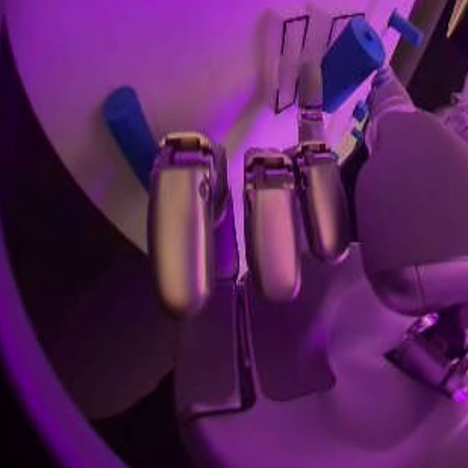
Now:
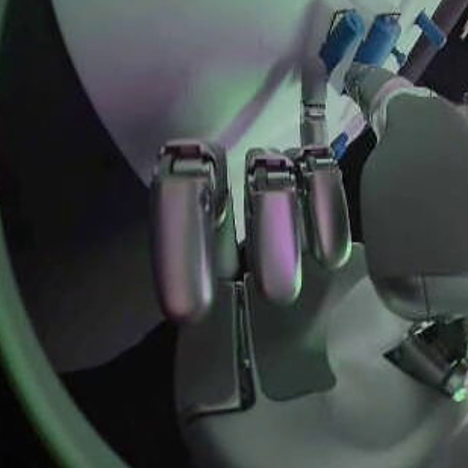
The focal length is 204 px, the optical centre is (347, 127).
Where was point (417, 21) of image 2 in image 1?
[391, 24]
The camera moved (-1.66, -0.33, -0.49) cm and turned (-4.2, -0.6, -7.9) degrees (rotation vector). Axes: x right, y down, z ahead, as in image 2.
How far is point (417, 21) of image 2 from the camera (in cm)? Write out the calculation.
Same point in image 1: (391, 24)
Lens distortion: too large to triangulate
Estimated depth: about 23.2 cm
